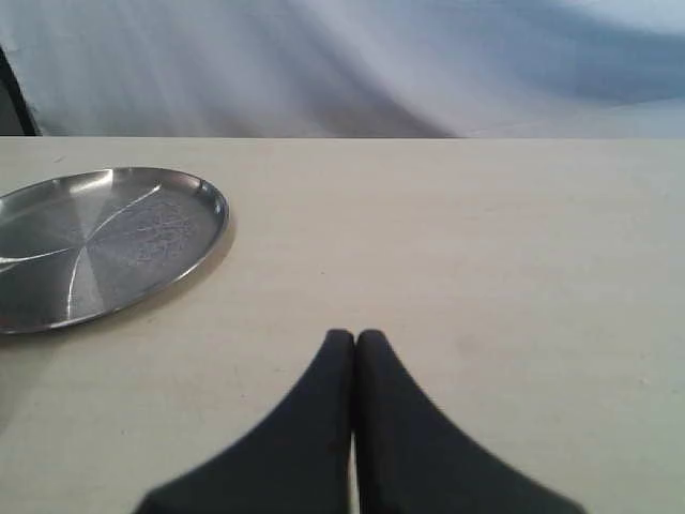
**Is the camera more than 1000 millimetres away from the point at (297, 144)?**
no

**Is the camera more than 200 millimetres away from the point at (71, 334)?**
yes

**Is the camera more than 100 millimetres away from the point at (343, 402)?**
no

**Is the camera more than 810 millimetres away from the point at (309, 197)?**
no

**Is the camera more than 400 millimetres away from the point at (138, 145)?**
yes

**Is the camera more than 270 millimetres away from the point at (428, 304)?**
yes

